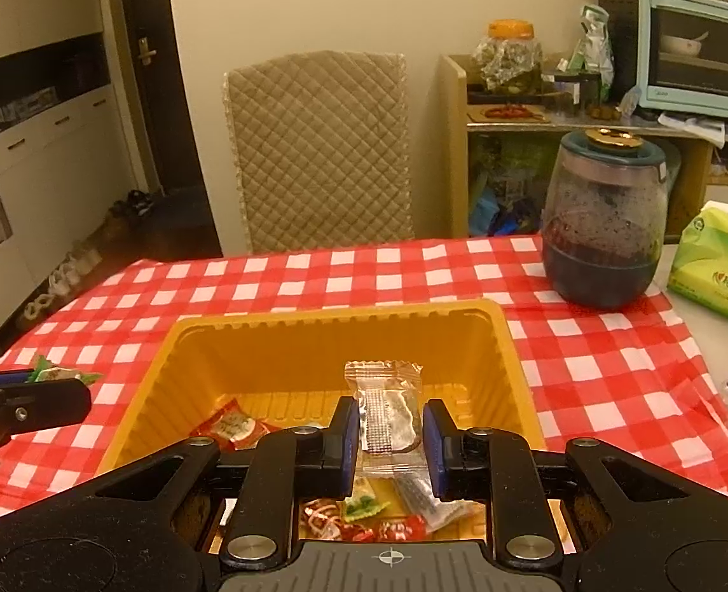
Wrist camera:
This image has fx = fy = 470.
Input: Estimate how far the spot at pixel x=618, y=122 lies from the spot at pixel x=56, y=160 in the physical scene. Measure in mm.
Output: Best guess: 2606 millimetres.
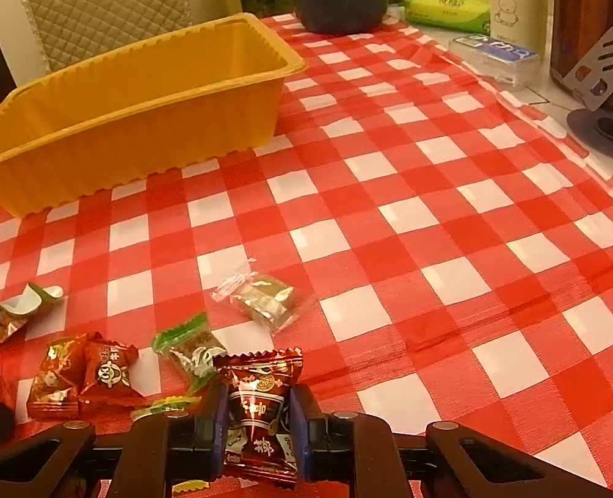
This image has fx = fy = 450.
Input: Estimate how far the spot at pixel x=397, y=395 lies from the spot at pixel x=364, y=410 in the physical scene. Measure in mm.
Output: Best guess: 16 millimetres.
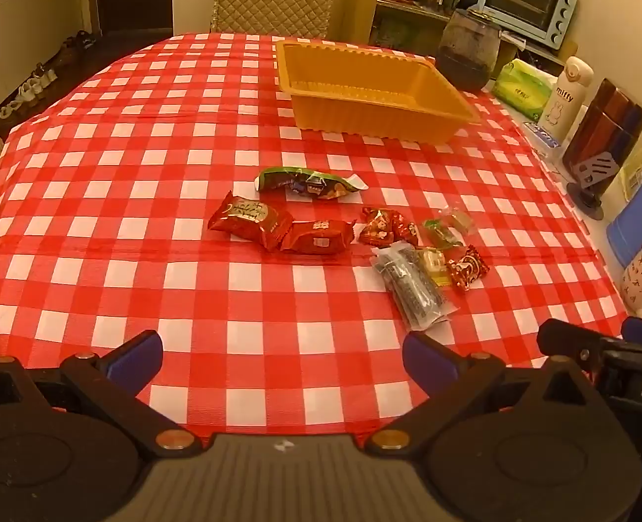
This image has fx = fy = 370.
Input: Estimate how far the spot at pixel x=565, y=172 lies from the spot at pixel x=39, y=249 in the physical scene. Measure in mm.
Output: Best guess: 803 millimetres.
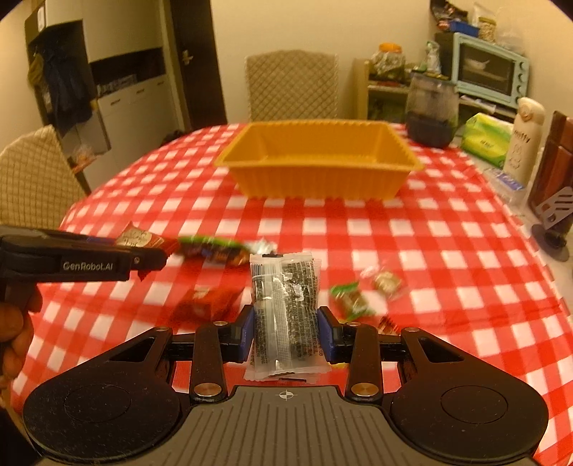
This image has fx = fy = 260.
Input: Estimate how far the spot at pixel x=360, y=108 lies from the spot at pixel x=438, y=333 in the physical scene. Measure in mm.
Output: Best guess: 1135 millimetres.
